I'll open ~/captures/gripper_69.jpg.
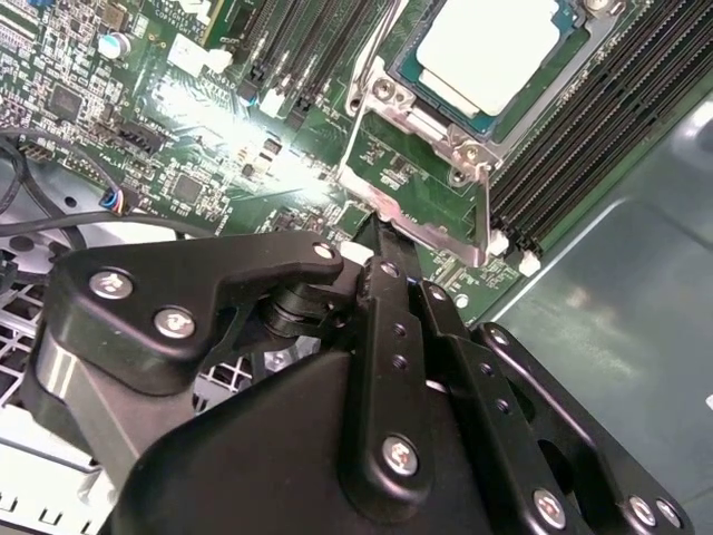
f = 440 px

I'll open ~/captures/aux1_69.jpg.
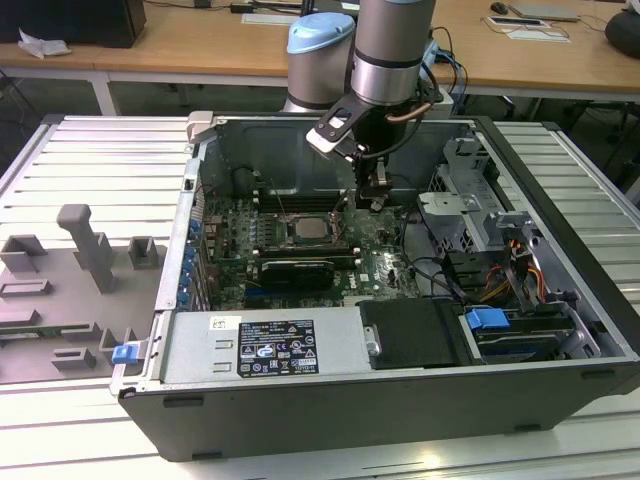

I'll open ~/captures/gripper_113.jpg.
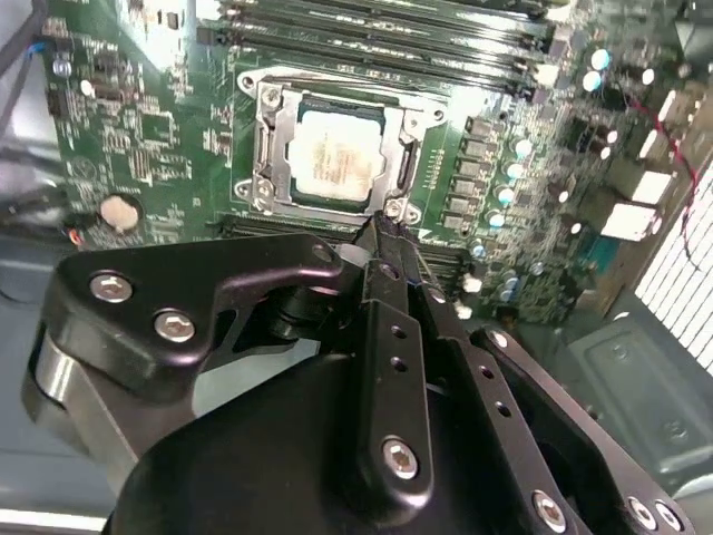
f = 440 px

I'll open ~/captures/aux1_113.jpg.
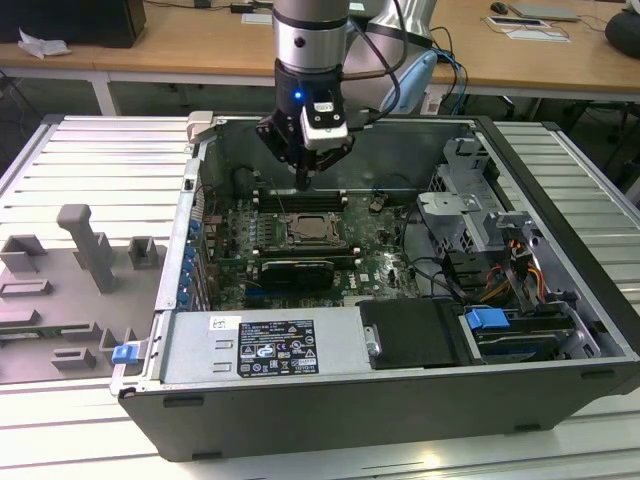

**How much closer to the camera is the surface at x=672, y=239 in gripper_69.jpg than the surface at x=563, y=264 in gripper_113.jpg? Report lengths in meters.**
0.097

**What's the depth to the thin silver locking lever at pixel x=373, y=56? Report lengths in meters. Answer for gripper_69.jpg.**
0.172

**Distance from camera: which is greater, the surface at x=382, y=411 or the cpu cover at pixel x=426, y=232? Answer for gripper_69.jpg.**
cpu cover at pixel x=426, y=232

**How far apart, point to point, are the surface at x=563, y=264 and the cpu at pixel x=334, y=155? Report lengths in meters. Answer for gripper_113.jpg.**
0.152

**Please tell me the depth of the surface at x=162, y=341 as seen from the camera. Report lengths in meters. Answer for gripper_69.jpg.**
0.065

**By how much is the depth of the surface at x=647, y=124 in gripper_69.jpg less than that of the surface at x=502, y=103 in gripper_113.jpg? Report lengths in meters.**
0.031

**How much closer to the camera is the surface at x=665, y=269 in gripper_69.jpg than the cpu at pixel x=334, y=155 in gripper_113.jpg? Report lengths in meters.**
0.058

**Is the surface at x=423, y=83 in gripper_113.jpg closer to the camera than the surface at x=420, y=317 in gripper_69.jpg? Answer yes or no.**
No.

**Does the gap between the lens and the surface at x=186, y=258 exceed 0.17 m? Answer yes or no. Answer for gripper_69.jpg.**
No.

